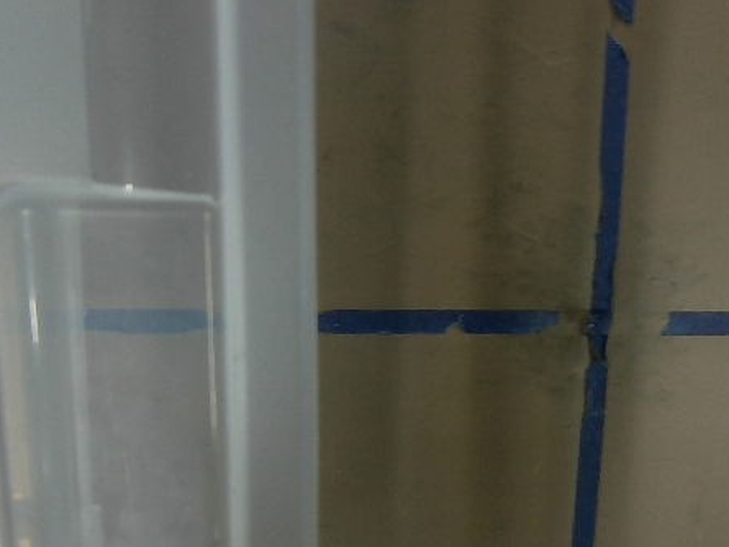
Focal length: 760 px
What distance separates the surface at (520, 298) from the camera? Reply in plain English.
=> It's about 310 mm away.
What distance separates the surface at (436, 94) from the camera? Reply in plain English.
=> It's about 299 mm away.
What distance separates the surface at (369, 393) from the camera? Reply in plain English.
=> It's about 316 mm away.
What distance separates the surface at (636, 259) from the camera? Reply in plain English.
=> It's about 308 mm away.
